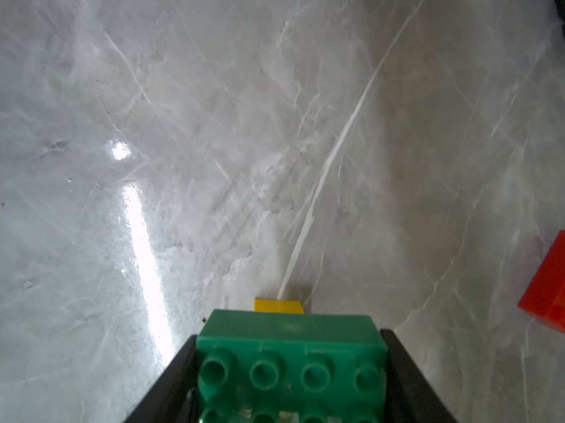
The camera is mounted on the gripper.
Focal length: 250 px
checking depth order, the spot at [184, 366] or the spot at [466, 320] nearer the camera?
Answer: The spot at [184, 366].
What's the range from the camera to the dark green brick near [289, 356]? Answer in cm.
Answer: Approx. 7.1 centimeters.
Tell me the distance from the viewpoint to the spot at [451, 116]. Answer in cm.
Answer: Approx. 17.9 centimeters.
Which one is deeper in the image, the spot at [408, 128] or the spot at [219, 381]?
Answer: The spot at [408, 128].
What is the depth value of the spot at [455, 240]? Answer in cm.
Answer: Approx. 18.5 centimeters.
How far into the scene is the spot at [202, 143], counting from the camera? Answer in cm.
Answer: Approx. 16.2 centimeters.
